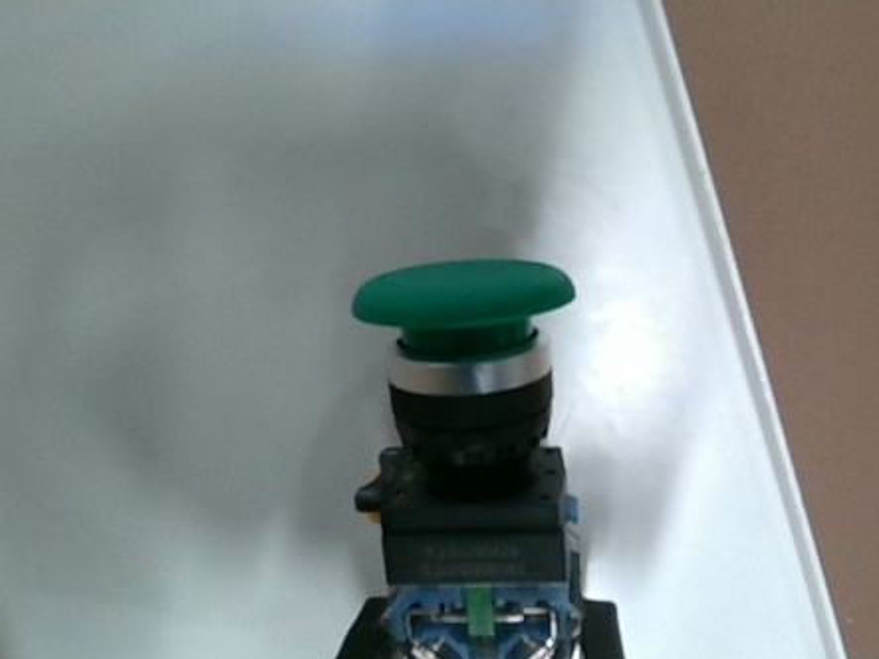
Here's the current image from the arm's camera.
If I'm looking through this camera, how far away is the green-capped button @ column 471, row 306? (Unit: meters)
Roughly 0.127 m
